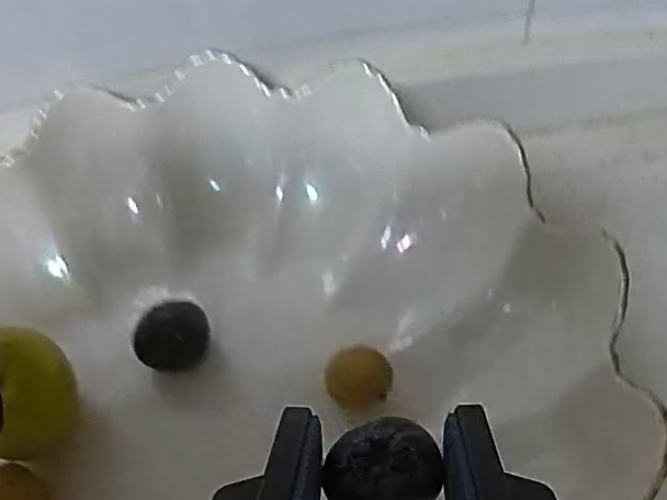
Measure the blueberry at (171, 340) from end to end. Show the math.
Actual size: about 2.6 cm
Endpoints: (171, 299), (171, 371)
Size in pixels = 371 - 299 = 72 px
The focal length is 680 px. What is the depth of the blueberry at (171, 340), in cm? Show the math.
Distance = focal length * actual size / size in pixels = 680 * 2.6 / 72 = 24.6 cm
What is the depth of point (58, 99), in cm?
25.5
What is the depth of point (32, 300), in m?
0.257
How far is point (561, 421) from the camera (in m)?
0.197
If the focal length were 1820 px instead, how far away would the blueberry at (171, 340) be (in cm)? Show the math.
Distance = focal length * actual size / size in pixels = 1820 * 2.6 / 72 = 65.7 cm
